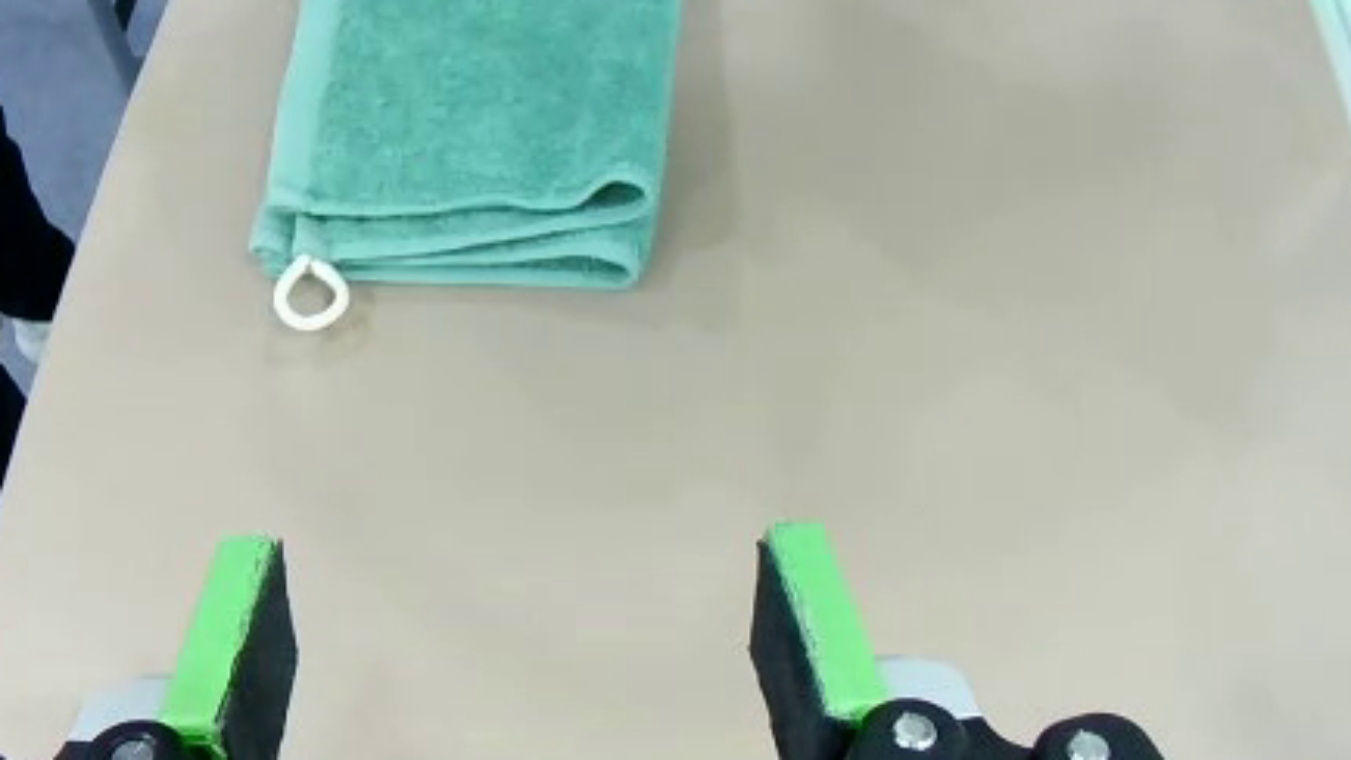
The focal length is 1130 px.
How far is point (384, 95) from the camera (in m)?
0.498
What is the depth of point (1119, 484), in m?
0.381
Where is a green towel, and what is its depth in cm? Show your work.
Location: (474, 113)
Endpoints: (282, 100), (668, 113)
Size in pixels = √((668 − 282)² + (113 − 100)²) = 386 px
True size ≈ 16.9 cm
Distance = focal length × true size / size in pixels = 1130 × 16.9 / 386 = 49.5 cm
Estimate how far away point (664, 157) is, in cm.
45.2
